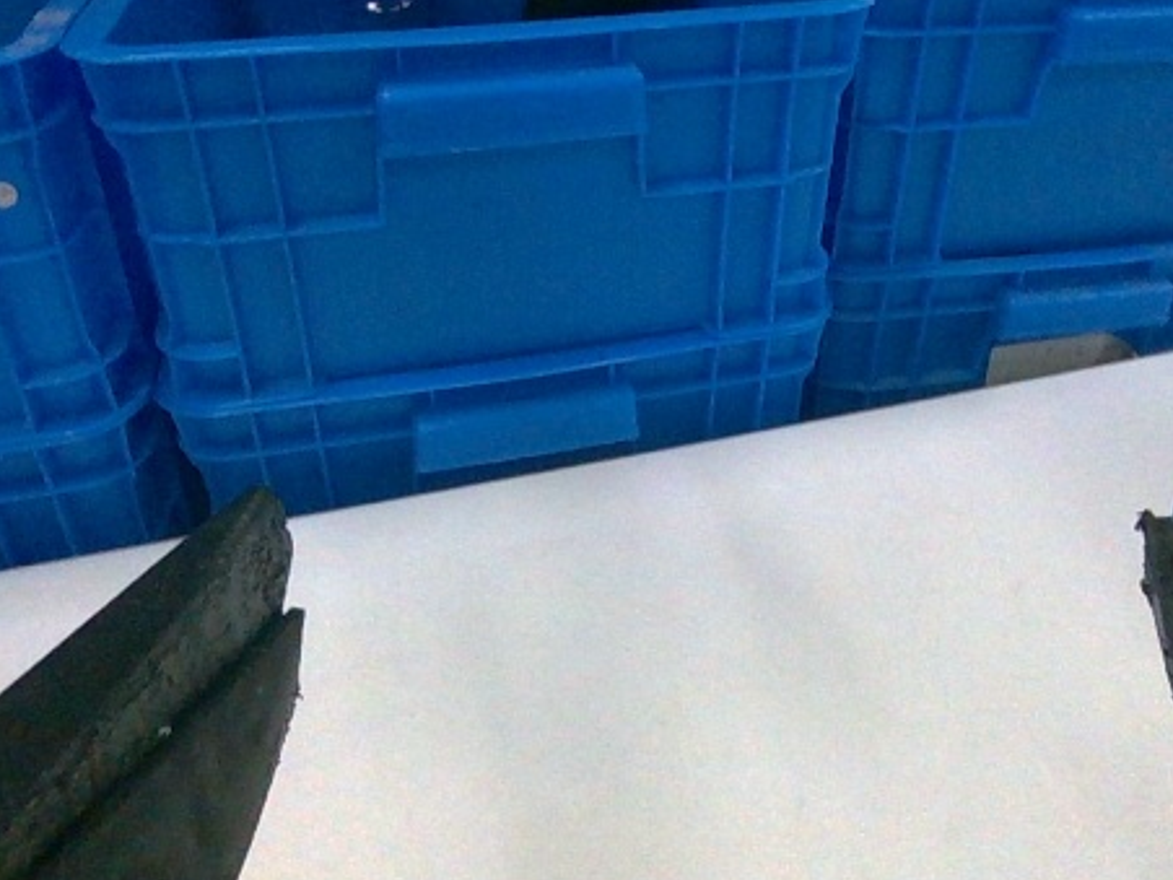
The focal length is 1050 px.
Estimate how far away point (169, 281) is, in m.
0.41
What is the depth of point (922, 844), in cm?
33.3
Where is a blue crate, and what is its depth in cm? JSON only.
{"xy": [486, 185], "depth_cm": 42.5}
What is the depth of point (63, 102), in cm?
38.2
